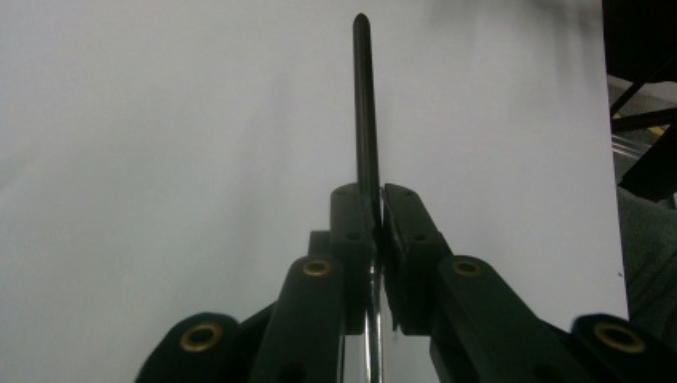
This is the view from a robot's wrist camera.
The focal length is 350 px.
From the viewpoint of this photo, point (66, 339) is 136 millimetres away.
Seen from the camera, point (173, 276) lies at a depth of 155 millimetres.
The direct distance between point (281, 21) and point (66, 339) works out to 232 millimetres.
